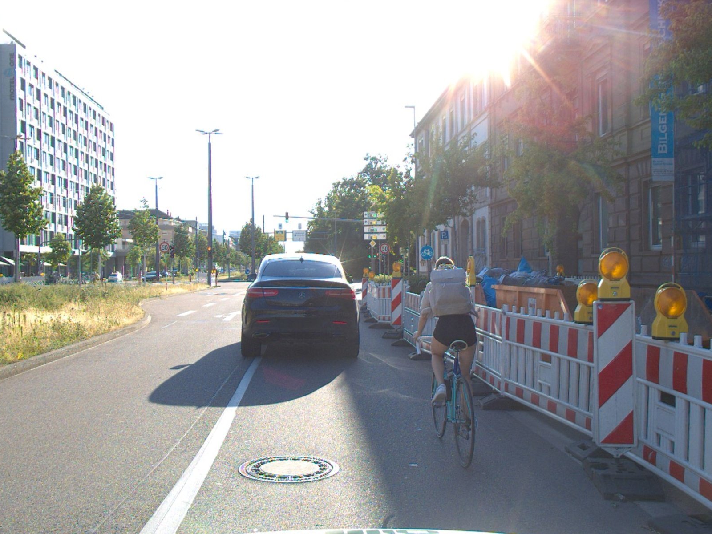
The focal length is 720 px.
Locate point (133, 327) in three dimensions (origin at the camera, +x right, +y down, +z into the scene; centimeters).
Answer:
(-519, 134, 1669)

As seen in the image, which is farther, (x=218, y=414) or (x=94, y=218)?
(x=94, y=218)

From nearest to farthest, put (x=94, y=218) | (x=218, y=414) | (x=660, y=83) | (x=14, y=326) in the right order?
(x=218, y=414) → (x=660, y=83) → (x=14, y=326) → (x=94, y=218)

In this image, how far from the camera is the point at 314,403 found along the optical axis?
8123 millimetres

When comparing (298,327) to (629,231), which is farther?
(629,231)

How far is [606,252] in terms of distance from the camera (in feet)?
76.3

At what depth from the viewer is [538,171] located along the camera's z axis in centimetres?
1720

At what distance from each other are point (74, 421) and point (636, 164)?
18.3 metres

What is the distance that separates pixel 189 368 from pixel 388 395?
3.52 metres

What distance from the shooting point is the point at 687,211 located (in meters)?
15.5

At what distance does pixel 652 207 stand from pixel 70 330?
15.8 metres

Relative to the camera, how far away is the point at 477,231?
4071cm

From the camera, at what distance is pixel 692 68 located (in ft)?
27.4

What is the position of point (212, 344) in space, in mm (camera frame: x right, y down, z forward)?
(-2761, 1431, 13834)

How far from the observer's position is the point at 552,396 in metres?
7.04

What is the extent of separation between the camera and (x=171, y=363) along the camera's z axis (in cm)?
1117

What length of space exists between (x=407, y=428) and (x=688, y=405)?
281cm

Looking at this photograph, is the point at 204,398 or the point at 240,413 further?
the point at 204,398

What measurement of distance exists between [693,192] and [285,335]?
31.3ft

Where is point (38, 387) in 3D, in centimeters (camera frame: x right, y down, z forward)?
(-399, 145, 899)

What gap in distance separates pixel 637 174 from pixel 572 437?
53.2ft

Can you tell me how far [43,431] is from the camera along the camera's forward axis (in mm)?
6572

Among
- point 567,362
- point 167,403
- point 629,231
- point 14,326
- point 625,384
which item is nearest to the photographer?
point 625,384
